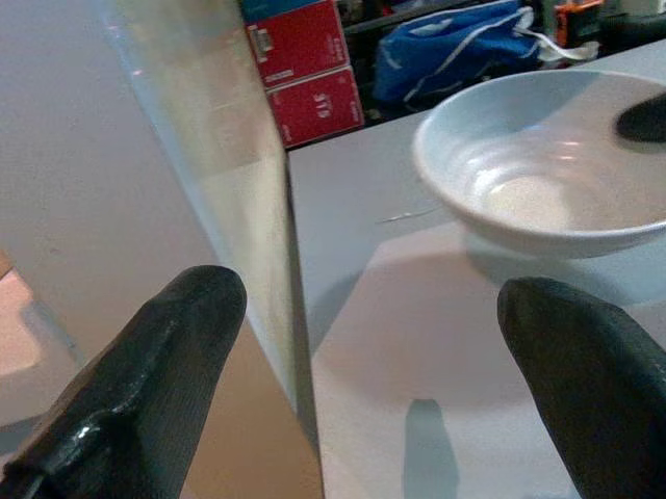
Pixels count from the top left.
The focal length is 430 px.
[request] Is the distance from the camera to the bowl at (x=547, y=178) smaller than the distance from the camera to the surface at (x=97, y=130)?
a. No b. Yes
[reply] a.
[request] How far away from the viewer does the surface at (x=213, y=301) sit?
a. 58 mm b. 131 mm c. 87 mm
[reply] c.
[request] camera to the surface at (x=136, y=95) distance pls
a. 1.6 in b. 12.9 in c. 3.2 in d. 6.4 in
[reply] d.
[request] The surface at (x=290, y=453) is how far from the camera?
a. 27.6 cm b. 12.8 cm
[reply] a.
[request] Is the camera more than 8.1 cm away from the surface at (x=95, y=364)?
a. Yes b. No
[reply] b.
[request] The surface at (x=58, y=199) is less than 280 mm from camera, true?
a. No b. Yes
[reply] b.
